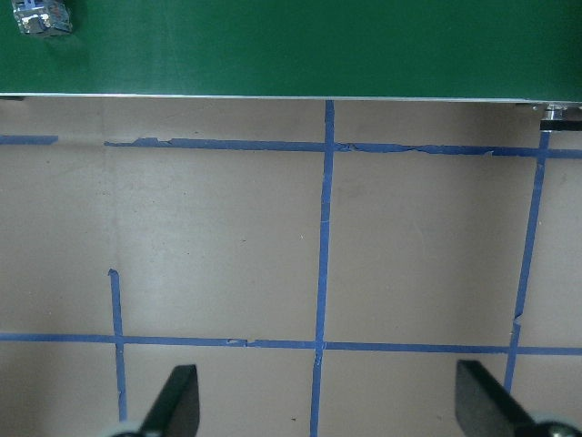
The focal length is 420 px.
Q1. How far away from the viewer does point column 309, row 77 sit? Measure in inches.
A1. Point column 309, row 77 sits about 15.0 inches away.

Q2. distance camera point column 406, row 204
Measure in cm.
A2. Around 47.7 centimeters.

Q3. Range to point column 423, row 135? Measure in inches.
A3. About 18.1 inches.

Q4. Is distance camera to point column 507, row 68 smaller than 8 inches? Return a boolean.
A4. False

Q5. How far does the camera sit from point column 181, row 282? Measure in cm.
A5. About 49.9 centimeters.

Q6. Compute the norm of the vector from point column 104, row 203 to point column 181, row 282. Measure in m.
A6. Somewhere around 0.127 meters.

